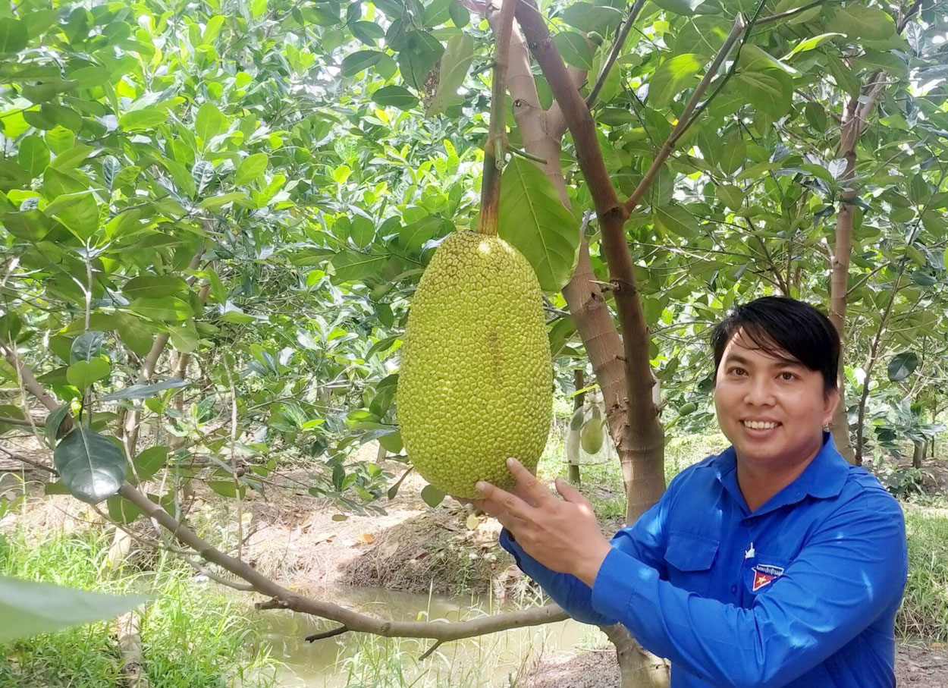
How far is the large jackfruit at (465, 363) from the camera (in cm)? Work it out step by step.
Endpoints: (481, 233), (470, 498)
Real span ≈ 26.8 cm
Span in the image = √((481 - 470)² + (498 - 233)²) = 265 px
Focal length ≈ 750 px
Depth = focal length · real span / span in the image = 750 · 26.8 / 265 = 75.8 cm
